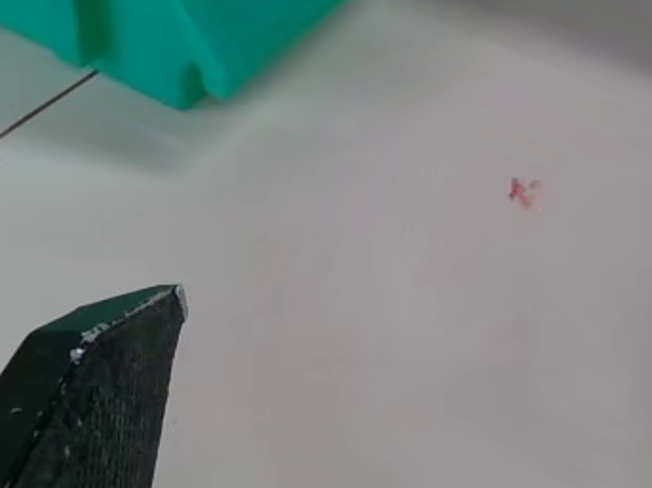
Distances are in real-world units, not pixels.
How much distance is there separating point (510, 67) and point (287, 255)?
0.387 ft

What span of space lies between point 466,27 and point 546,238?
0.346 ft

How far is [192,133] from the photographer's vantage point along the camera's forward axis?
0.235 metres

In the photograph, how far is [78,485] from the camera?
0.230 ft

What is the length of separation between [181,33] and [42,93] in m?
0.062

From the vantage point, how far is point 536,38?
280mm

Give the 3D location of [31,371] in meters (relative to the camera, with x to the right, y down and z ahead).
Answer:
(-0.027, 0.012, 0.071)

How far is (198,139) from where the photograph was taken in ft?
0.767

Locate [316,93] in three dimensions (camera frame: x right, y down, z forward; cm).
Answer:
(-0.3, -5.0, 25.1)

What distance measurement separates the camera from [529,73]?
0.870 feet

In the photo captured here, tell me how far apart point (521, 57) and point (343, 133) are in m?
0.080

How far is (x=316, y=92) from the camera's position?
0.251m

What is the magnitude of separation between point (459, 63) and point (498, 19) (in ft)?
0.117

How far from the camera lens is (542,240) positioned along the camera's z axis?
21.2cm

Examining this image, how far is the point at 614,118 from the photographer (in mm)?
252

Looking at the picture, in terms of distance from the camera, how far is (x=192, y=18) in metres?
0.199

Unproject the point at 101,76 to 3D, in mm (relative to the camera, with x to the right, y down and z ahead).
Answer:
(-72, -54, 248)

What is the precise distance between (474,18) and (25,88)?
161 millimetres
